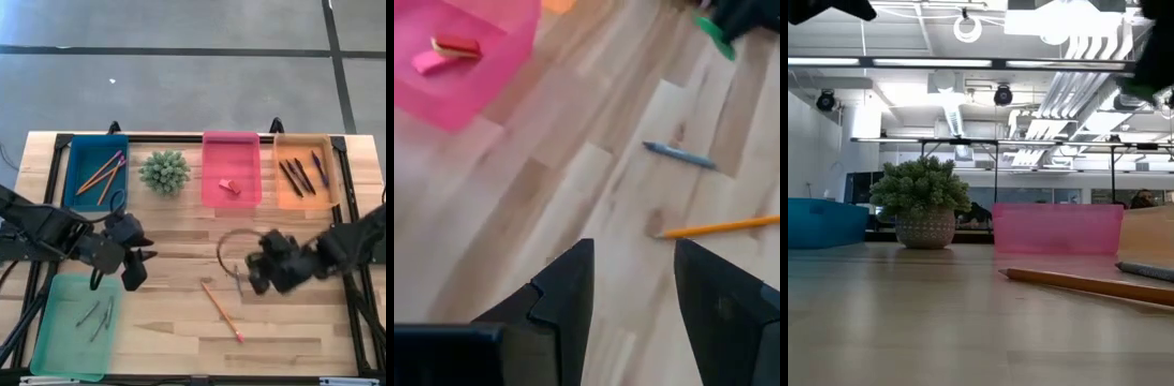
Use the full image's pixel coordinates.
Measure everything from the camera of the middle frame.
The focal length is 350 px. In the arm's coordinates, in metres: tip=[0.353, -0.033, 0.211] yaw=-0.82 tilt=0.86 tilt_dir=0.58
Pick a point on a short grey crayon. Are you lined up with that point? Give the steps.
Short grey crayon: at (678, 155)
Going straight down, the gripper lands at: (573, 337)
Error right in the image: about 0.113 m
Error up in the image: about 0.197 m
Image right, in the arm's axes = (cos(yaw), sin(yaw)) = (cos(-0.82), sin(-0.82)) = (0.682, -0.731)
Image up, in the arm's axes = (-sin(yaw), cos(yaw)) = (0.731, 0.682)
Move = error right * image right + error up * image up = 0.113 * (0.682, -0.731) + 0.197 * (0.731, 0.682) = (0.221, 0.052) m
Target = tip + move = (0.353, -0.033) + (0.221, 0.052) = (0.574, 0.019) m
Length of the move = sqrt(0.221^2 + 0.052^2) = 0.227 m
Lined up (within 0.02 m)? 0.227 >= 0.02, so no
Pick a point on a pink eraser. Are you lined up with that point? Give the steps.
Pink eraser: at (426, 62)
Going straight down, the gripper lands at: (573, 337)
Error right in the image: about -0.183 m
Error up in the image: about 0.289 m
Image right, in the arm's axes = (cos(yaw), sin(yaw)) = (cos(-0.82), sin(-0.82)) = (0.682, -0.731)
Image up, in the arm's axes = (-sin(yaw), cos(yaw)) = (0.731, 0.682)
Move = error right * image right + error up * image up = -0.183 * (0.682, -0.731) + 0.289 * (0.731, 0.682) = (0.086, 0.331) m
Target = tip + move = (0.353, -0.033) + (0.086, 0.331) = (0.439, 0.298) m
Length of the move = sqrt(0.086^2 + 0.331^2) = 0.342 m
Lined up (within 0.02 m)? 0.342 >= 0.02, so no
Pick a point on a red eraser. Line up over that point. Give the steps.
Red eraser: at (457, 47)
Going straight down, the gripper lands at: (573, 337)
Error right in the image: about -0.150 m
Error up in the image: about 0.305 m
Image right, in the arm's axes = (cos(yaw), sin(yaw)) = (cos(-0.82), sin(-0.82)) = (0.682, -0.731)
Image up, in the arm's axes = (-sin(yaw), cos(yaw)) = (0.731, 0.682)
Move = error right * image right + error up * image up = -0.150 * (0.682, -0.731) + 0.305 * (0.731, 0.682) = (0.121, 0.318) m
Target = tip + move = (0.353, -0.033) + (0.121, 0.318) = (0.474, 0.285) m
Length of the move = sqrt(0.121^2 + 0.318^2) = 0.340 m
Lined up before moving (within 0.02 m)? 0.340 >= 0.02, so no
